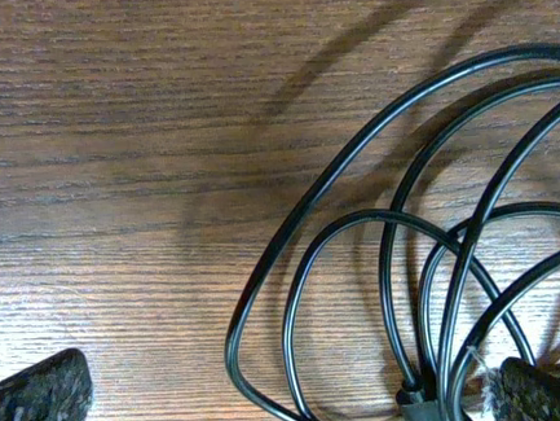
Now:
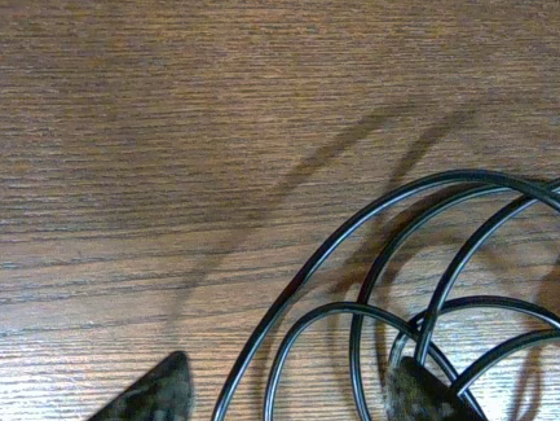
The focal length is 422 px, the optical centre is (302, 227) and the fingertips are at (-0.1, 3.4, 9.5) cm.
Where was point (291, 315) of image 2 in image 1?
[314, 226]
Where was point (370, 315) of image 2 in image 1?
[405, 224]
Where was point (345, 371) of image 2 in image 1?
[373, 289]
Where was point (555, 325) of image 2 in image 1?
out of view
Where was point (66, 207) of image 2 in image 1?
[60, 96]
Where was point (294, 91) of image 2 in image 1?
out of view
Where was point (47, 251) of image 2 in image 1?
[41, 148]
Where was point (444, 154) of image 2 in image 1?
[496, 41]
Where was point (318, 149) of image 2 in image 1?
[350, 31]
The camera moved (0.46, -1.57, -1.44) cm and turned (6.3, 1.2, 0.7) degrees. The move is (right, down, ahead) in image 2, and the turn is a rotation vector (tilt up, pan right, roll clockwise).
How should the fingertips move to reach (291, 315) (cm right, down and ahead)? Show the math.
Same point in image 1: (314, 226)
Lens distortion: small
Without the rotation = (314, 226) rotated by (-6.3, -1.2, -0.7) degrees = (305, 272)
Parallax in y = 272 − 315 = -43 px
Pixels from centre = 272 − 227 = 45 px
Depth = (focal length × move down − pixels from centre × move ahead) / parallax = (422 × (-1.57) − 45 × (-1.44)) / (-43) = (-662.54 − (-64.8)) / (-43) = -597.74 / (-43) = 13.9 cm
Right of the camera = (x − centre x) × depth / focal length = (291 − 302) × 13.9 / 422 = -0.4 cm
Down from the camera = (y − centre y) × depth / focal length = (315 − 227) × 13.9 / 422 = 2.9 cm
From the fingertips = (right, down, depth) − fingertips = (-0.4, 2.9, 13.9) − (-0.1, 3.4, 9.5) = (-0.3, -0.5, 4.4) cm
Would closing now pinch that exact spot? no
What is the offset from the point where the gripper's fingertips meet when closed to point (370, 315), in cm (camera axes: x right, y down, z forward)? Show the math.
Same point in image 1: (405, 224)
Lens distortion: small
Without the rotation = (405, 224) rotated by (-6.3, -1.2, -0.7) degrees = (396, 269)
Parallax in y = 269 − 315 = -46 px
Pixels from centre = 269 − 227 = 42 px
Depth = (focal length × move down − pixels from centre × move ahead) / parallax = (422 × (-1.57) − 42 × (-1.44)) / (-46) = (-662.54 − (-60.48)) / (-46) = -602.06 / (-46) = 13.1 cm
Right of the camera = (x − centre x) × depth / focal length = (370 − 302) × 13.1 / 422 = 2.1 cm
Down from the camera = (y − centre y) × depth / focal length = (315 − 227) × 13.1 / 422 = 2.7 cm
From the fingertips = (right, down, depth) − fingertips = (2.1, 2.7, 13.1) − (-0.1, 3.4, 9.5) = (2.2, -0.7, 3.6) cm
Would closing now pinch that exact spot? no
